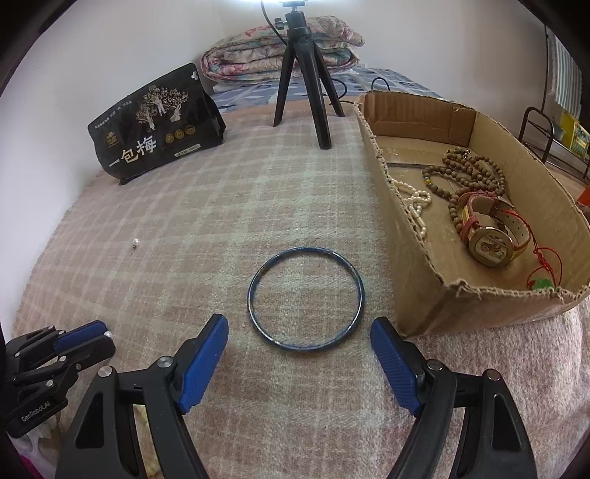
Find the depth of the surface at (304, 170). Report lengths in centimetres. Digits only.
22.0

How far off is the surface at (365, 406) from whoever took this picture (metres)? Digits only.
0.092

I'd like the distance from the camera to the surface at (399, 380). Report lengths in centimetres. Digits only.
7.2

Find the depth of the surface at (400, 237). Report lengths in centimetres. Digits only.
8.9

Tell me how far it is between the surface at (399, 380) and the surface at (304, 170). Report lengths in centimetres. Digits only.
20.4

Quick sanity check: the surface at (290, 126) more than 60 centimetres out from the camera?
no

